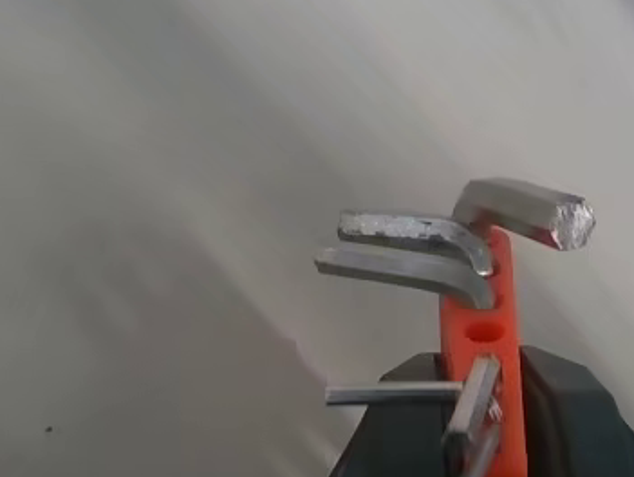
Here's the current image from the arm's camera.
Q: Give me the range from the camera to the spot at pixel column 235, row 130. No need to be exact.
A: 145 millimetres
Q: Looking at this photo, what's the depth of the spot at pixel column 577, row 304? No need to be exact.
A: 206 millimetres
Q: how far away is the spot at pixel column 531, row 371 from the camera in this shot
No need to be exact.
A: 81 millimetres
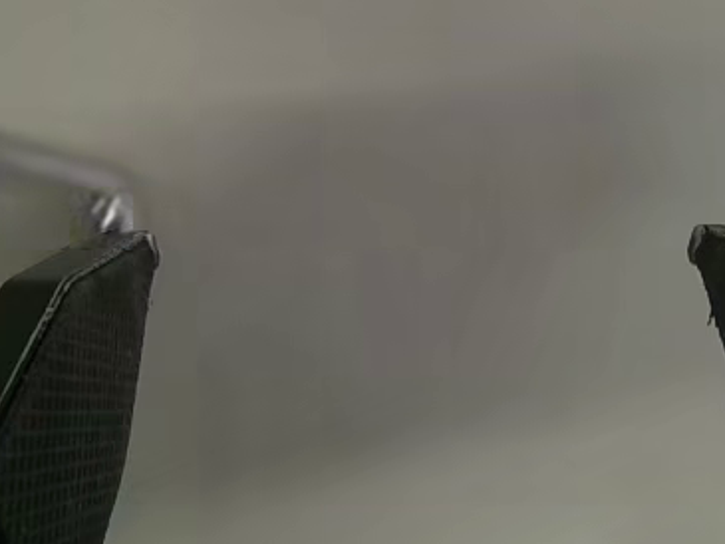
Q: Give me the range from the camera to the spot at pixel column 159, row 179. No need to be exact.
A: 124 millimetres
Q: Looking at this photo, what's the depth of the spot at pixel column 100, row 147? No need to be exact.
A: 120 millimetres
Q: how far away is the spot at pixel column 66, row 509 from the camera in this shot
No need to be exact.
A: 71 millimetres
